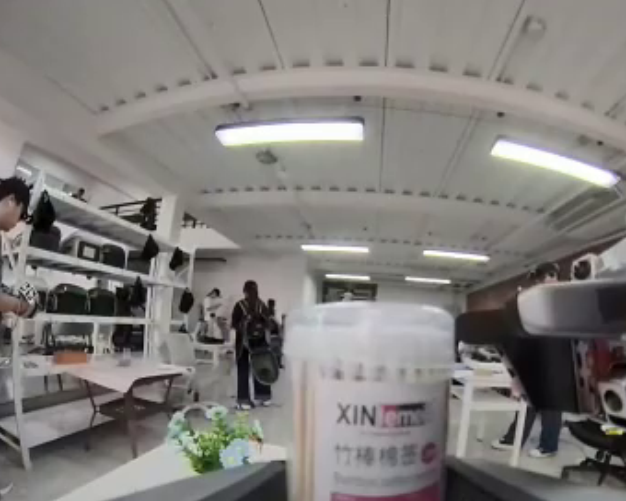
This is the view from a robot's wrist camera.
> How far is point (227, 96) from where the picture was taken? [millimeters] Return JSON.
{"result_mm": 2058}
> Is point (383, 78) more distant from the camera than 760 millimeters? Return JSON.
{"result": true}
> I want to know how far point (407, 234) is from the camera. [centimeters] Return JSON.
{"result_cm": 485.2}
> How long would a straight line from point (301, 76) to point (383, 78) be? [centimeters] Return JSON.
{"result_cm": 56.1}
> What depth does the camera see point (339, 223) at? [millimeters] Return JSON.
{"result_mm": 4800}
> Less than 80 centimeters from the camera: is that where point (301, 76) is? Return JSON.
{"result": false}
